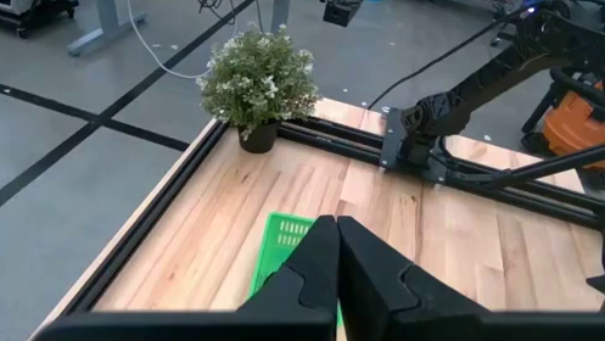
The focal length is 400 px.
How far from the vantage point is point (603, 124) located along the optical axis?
2.154 metres

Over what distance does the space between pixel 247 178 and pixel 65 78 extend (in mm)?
2139

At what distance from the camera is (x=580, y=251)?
0.680 meters

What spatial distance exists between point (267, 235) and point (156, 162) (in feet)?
4.919

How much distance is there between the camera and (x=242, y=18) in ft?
10.589

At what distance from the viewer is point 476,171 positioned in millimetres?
772

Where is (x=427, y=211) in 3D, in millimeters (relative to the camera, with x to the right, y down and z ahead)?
(221, 72, 696)

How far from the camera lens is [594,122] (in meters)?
2.182

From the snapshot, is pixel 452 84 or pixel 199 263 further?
pixel 452 84

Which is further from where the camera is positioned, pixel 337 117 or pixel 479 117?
pixel 479 117

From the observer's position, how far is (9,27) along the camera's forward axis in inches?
102.91

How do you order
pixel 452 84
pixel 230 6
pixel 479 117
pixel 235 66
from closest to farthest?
pixel 235 66, pixel 479 117, pixel 452 84, pixel 230 6

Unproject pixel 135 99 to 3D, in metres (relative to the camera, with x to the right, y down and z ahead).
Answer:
(-0.955, -0.408, 2.240)

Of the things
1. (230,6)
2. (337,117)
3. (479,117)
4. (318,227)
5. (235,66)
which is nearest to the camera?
(318,227)

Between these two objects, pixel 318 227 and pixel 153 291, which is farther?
pixel 153 291

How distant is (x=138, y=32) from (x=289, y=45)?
2.551 metres

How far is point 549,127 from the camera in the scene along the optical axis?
2403 mm

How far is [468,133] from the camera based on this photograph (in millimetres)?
2579

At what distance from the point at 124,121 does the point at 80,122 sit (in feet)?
0.695

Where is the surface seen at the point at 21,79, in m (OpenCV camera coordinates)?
(-1.604, -0.517, 2.215)

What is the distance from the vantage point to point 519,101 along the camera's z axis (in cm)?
302.1

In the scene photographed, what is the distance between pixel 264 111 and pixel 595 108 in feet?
7.498

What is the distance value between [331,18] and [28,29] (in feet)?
6.710
